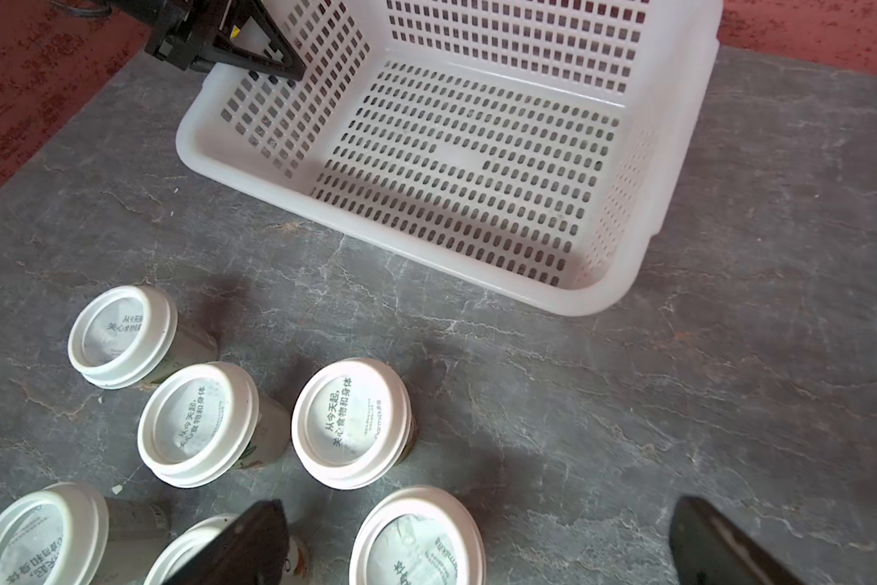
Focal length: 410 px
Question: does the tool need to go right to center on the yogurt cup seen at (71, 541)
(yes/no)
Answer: No.

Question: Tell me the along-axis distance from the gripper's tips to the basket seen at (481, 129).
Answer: 358 millimeters in the pointing direction.

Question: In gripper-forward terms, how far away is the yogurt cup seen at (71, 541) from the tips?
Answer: Still 89 millimeters.

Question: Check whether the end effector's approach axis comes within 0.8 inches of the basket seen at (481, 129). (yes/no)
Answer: No.

